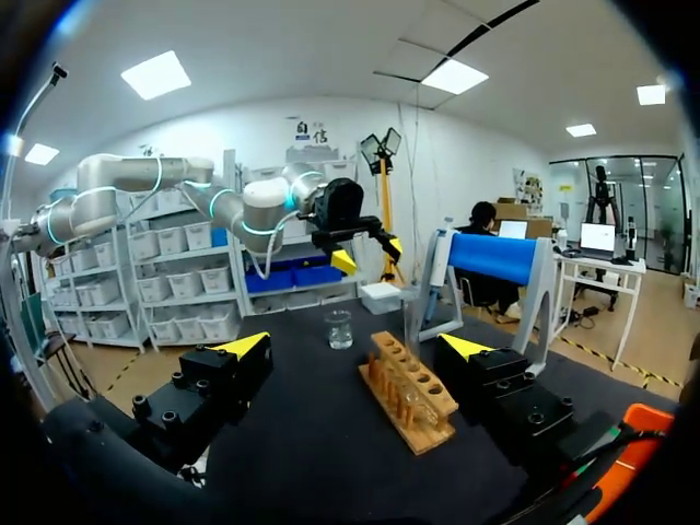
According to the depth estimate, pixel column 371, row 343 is 55.5 centimetres from the camera.
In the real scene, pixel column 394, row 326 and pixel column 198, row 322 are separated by 190.2 centimetres, point to point.
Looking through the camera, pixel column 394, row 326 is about 64.0 centimetres away.
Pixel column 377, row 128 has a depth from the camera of 255.6 centimetres.
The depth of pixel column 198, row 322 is 168.8 centimetres.
